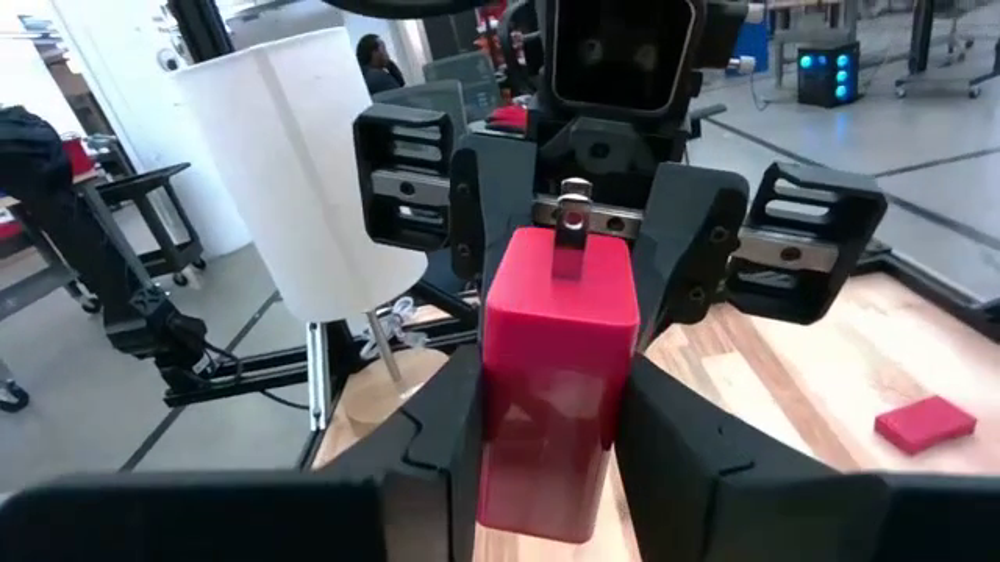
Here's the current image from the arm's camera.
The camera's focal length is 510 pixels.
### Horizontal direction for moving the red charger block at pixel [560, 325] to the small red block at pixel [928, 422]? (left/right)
right

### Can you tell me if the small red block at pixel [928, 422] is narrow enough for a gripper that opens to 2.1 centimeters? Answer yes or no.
No

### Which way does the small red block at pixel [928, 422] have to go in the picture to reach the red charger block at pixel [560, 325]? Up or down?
up

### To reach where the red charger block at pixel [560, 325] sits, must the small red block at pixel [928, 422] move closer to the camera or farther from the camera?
closer

